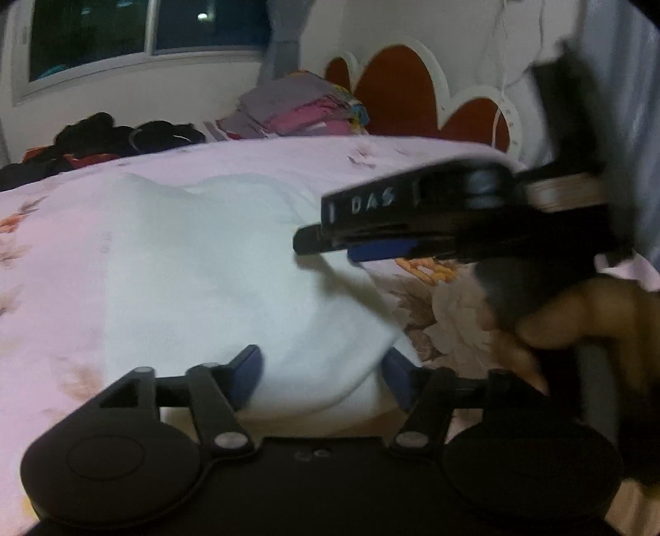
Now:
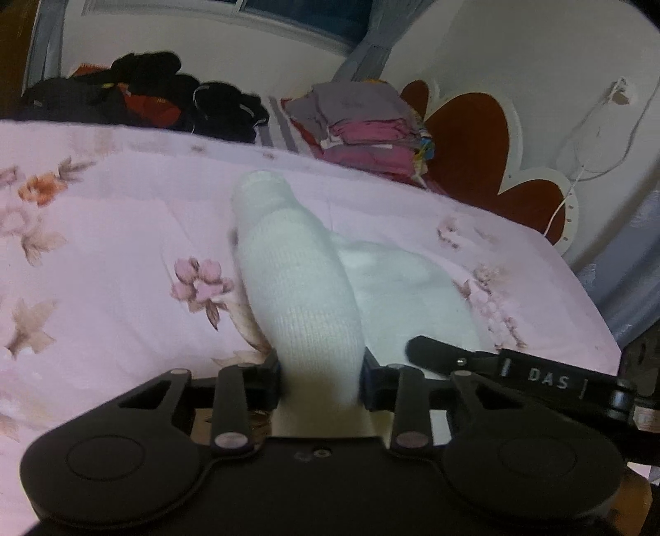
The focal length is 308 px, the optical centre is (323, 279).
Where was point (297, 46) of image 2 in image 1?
[213, 68]
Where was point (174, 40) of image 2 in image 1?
[101, 101]
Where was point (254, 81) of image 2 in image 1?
[186, 113]
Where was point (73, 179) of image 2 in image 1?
[31, 210]
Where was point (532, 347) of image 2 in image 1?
hidden
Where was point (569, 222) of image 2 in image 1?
[512, 126]
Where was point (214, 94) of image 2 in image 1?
[148, 133]
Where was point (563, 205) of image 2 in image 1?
[500, 113]
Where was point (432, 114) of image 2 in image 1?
[357, 83]
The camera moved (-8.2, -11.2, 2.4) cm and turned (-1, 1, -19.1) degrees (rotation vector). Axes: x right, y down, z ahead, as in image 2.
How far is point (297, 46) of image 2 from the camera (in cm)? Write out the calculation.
In image 1: (213, 68)
Lens distortion: too large to triangulate
Estimated depth ≈ 136.0 cm
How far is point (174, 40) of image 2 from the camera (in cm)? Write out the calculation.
In image 1: (101, 101)
Lens distortion: too large to triangulate
Estimated depth ≈ 110.4 cm
